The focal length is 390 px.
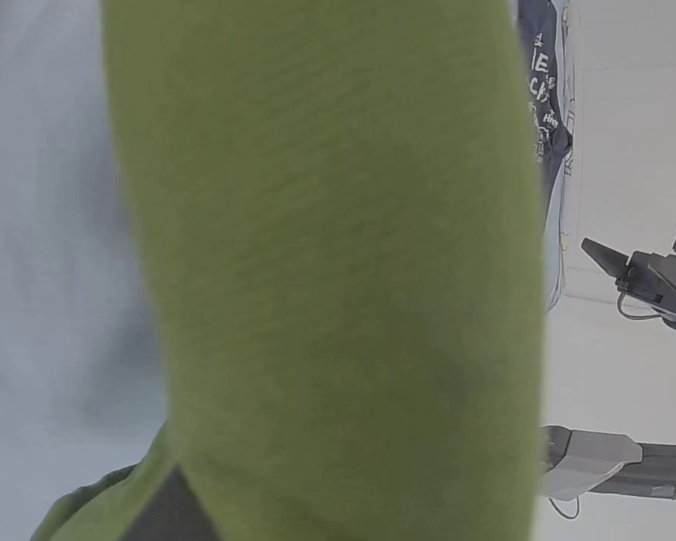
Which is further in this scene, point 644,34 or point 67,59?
point 644,34

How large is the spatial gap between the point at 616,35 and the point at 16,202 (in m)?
1.236

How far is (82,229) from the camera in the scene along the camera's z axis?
6.80 inches

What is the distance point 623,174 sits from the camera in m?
0.844

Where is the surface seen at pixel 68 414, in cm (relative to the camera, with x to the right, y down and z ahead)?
(-14.6, 9.0, 19.1)

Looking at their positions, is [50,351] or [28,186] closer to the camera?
[28,186]

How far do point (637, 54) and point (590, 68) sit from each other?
13.3 centimetres

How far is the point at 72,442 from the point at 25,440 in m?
0.027

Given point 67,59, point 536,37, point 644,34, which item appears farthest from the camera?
point 644,34

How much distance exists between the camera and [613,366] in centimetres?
93.5

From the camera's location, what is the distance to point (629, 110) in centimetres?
79.9

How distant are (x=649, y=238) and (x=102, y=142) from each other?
1.109 m

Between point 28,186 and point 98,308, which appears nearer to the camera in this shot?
point 28,186

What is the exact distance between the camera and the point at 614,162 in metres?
0.853

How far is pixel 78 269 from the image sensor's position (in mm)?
177

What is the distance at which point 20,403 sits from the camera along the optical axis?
0.170 m

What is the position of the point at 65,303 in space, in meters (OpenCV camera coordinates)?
(-0.138, 0.024, 0.176)

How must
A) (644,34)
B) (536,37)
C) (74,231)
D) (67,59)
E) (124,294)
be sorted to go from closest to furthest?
(67,59)
(74,231)
(124,294)
(536,37)
(644,34)

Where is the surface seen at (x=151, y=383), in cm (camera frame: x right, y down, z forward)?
(-11.2, 7.4, 22.7)

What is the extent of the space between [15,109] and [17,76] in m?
0.016

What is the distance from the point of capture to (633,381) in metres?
0.906

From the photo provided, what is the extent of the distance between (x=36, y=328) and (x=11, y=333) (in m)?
0.013

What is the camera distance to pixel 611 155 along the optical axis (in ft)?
2.805
